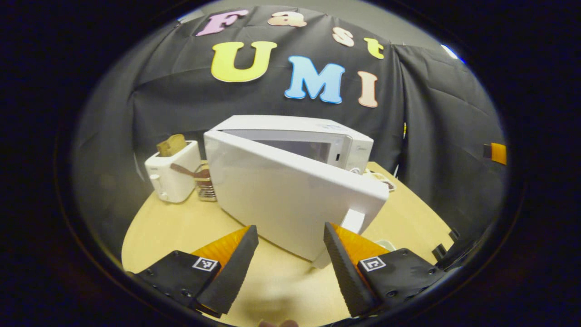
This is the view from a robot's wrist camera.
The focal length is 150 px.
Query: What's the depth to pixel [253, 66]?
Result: 22.6in
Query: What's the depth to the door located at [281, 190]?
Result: 8.2in
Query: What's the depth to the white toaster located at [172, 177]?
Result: 13.1in
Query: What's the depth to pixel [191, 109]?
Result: 22.3in
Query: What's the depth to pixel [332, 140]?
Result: 14.3in
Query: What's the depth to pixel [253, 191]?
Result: 9.7in
